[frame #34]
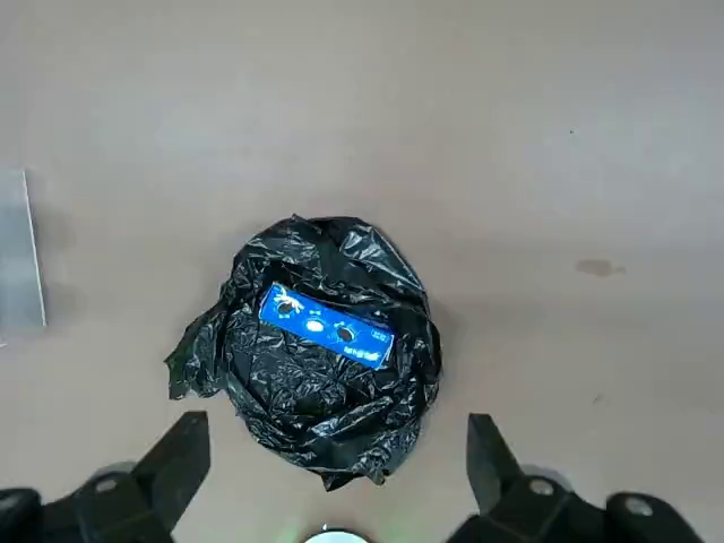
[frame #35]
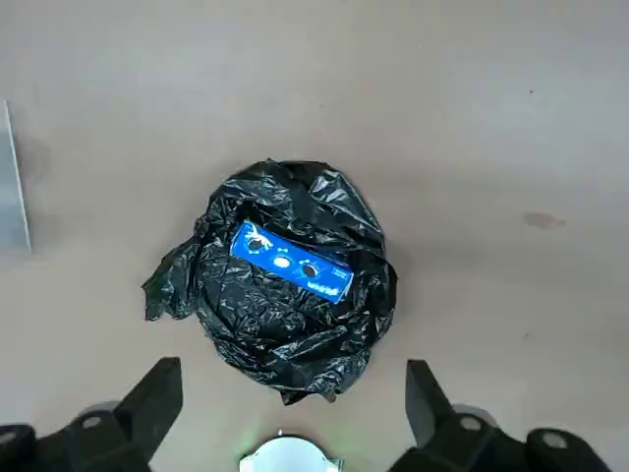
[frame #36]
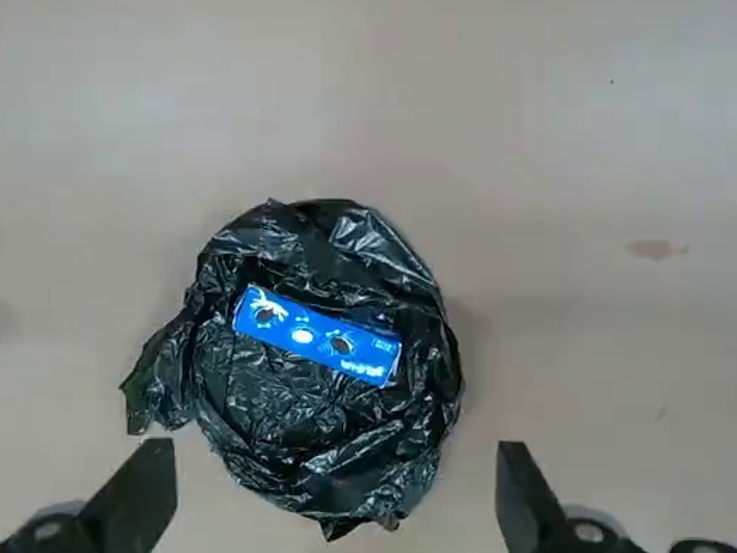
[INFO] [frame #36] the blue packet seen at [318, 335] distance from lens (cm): 58.1
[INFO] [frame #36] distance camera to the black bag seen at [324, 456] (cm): 65.4
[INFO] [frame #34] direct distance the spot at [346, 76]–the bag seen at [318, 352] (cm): 38.5
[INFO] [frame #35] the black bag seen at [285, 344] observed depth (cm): 63.9
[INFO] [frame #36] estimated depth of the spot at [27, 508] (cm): 70.0
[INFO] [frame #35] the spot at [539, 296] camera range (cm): 63.3
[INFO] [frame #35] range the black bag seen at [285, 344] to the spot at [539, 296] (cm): 43.1
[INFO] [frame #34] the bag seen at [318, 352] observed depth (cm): 64.9
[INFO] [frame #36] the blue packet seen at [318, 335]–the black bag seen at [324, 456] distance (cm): 17.0
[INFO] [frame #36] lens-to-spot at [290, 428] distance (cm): 66.3
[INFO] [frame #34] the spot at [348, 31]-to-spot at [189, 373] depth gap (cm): 9.2
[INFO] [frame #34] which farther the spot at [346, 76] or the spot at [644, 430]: spot at [644, 430]
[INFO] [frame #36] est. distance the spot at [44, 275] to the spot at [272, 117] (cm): 32.7
